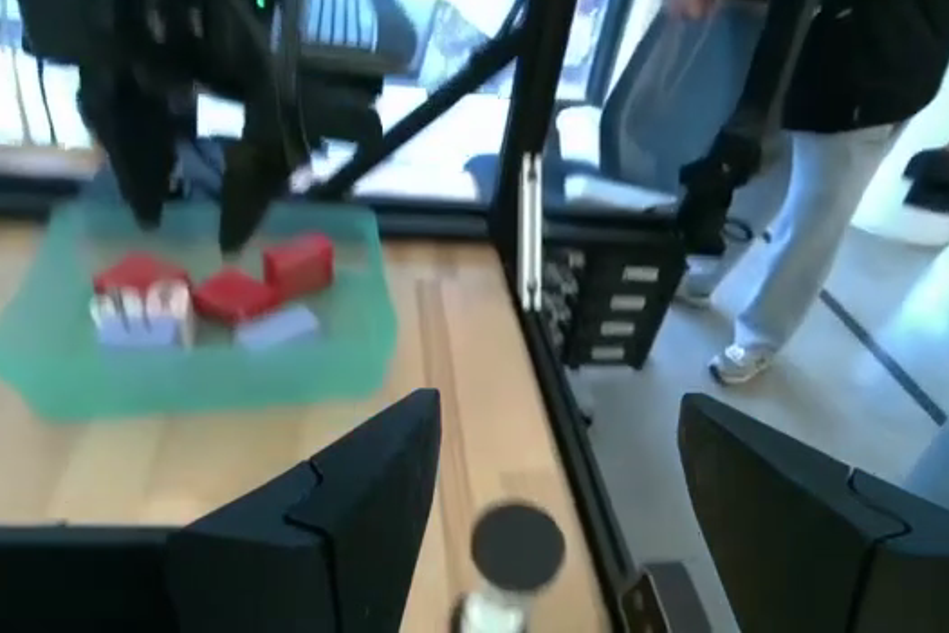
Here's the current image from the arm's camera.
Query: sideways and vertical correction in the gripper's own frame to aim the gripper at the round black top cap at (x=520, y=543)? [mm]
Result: left: 2 millimeters and down: 144 millimeters
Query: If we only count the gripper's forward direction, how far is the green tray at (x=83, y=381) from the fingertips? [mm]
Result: 240 millimeters
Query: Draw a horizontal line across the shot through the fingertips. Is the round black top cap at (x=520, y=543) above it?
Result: no
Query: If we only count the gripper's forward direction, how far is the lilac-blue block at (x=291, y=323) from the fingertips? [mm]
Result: 321 millimeters
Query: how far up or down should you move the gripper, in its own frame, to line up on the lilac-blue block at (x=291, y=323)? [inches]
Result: down: 4.1 inches
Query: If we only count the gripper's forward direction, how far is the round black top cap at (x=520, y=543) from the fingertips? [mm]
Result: 129 millimeters
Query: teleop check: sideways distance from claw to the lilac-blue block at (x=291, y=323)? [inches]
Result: left: 6.9 inches
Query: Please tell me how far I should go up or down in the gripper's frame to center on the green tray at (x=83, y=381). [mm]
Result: down: 113 millimeters
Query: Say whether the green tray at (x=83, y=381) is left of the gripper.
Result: yes
